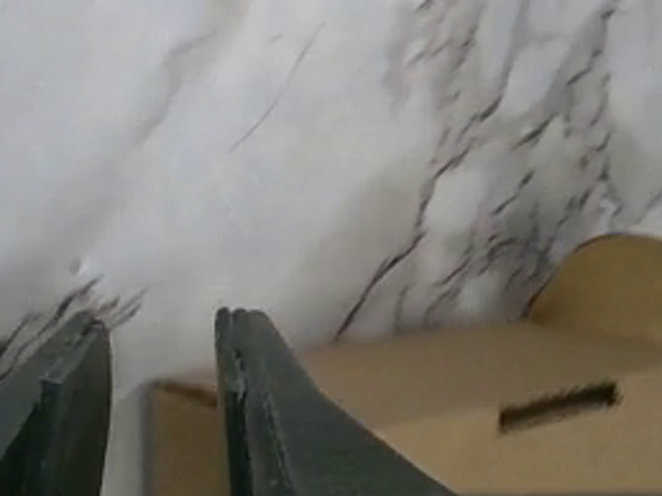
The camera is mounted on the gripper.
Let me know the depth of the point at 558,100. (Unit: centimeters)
Close to 24.7 cm.
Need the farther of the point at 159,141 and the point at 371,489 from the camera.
Looks like the point at 159,141.
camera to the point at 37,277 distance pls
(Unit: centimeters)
Close to 16.3 cm.
